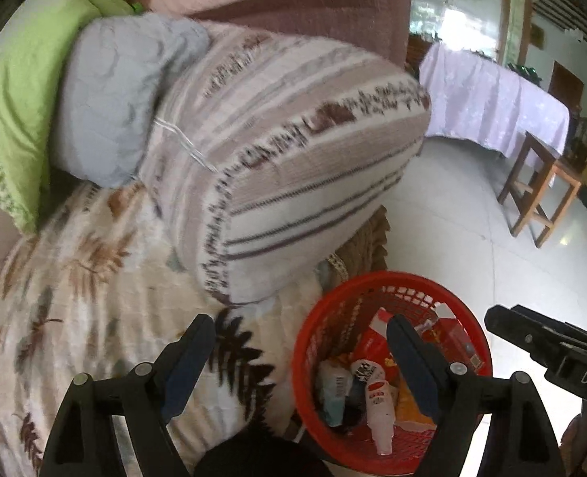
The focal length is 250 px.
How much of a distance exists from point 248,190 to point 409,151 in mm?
166

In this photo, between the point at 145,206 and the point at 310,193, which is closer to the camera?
the point at 310,193

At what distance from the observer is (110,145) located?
365mm

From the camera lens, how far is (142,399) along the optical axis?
52 millimetres

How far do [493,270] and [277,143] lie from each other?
1032mm

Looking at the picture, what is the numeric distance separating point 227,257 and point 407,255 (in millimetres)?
799

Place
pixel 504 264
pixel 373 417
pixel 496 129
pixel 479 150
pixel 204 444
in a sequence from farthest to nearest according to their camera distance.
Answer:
pixel 479 150 → pixel 496 129 → pixel 504 264 → pixel 373 417 → pixel 204 444

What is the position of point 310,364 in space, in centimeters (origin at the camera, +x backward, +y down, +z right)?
(-23.7, 13.2, 1.7)

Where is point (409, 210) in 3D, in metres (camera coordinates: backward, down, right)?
(-1.006, -0.127, 0.509)

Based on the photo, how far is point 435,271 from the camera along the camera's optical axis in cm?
78.1

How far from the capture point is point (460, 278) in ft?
2.48

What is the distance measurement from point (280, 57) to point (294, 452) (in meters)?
0.47

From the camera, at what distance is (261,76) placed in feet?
0.81

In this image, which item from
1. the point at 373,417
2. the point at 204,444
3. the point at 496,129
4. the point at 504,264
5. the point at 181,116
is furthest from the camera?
the point at 496,129

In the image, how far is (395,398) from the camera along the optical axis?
22.8 cm

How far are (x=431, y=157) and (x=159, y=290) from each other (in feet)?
5.47

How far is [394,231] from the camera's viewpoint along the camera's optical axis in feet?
3.00

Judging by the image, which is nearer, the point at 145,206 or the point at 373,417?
the point at 373,417

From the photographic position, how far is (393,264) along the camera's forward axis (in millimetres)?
806

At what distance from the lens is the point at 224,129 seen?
8.86 inches

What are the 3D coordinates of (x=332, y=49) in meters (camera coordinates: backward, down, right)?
(-0.228, -0.224, 0.044)

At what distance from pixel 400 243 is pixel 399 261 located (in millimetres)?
93

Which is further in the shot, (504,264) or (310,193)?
(504,264)
